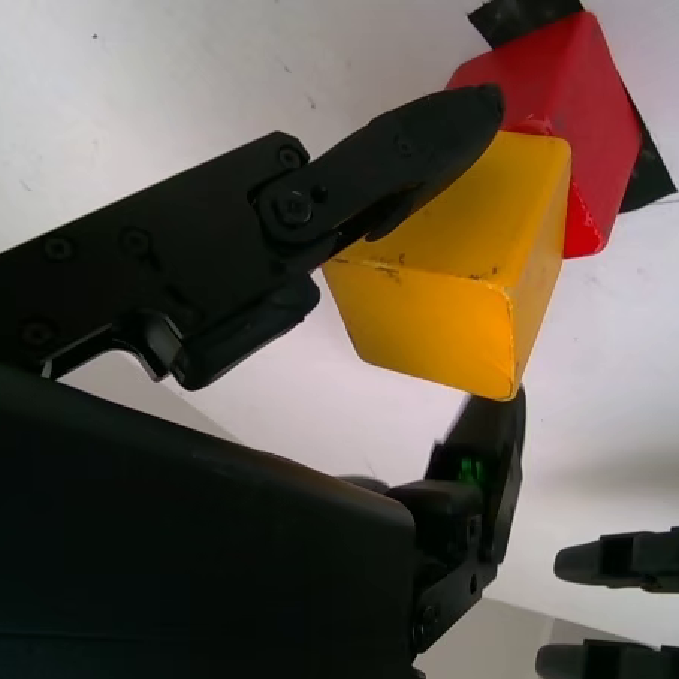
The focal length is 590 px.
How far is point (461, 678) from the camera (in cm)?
91.5
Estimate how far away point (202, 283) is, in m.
0.083
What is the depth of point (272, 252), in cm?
9.0
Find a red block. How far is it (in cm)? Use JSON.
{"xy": [555, 74], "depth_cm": 14.7}
